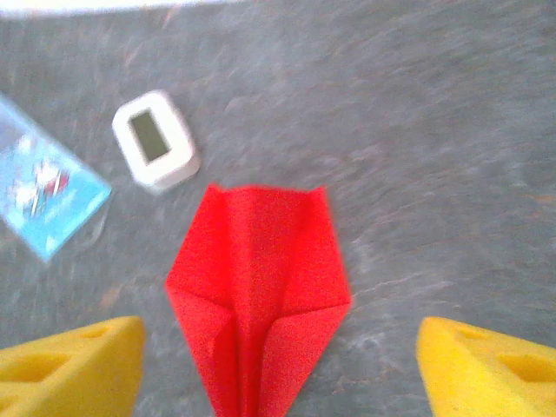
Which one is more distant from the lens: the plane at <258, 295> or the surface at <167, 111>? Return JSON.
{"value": "surface at <167, 111>"}
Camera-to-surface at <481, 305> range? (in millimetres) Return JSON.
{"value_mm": 248}
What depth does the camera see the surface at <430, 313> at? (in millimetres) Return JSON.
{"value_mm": 249}
